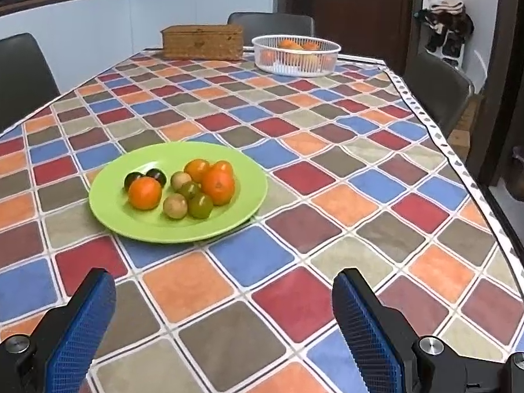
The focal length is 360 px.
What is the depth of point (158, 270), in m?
0.337
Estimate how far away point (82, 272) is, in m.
0.331
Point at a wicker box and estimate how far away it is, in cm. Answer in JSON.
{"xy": [184, 42], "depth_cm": 105.9}
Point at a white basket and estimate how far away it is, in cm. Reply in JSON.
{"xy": [281, 61], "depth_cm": 89.5}
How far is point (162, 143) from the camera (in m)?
0.527
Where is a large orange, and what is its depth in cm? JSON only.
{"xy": [217, 181], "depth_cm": 40.9}
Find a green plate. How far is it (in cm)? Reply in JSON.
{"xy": [110, 207], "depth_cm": 40.2}
